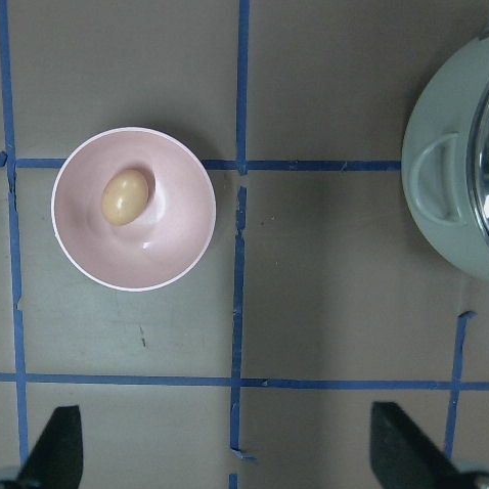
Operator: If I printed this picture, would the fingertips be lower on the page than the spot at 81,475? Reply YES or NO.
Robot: NO.
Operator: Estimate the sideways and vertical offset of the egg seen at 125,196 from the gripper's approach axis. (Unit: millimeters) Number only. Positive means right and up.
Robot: (-71, 74)
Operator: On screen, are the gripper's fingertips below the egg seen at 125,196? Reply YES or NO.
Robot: YES.
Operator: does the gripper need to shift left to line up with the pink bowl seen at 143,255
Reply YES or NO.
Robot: YES.
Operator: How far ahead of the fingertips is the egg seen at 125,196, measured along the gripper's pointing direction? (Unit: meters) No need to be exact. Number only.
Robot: 0.30
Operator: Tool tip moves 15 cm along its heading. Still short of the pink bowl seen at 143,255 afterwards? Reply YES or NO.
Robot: YES.
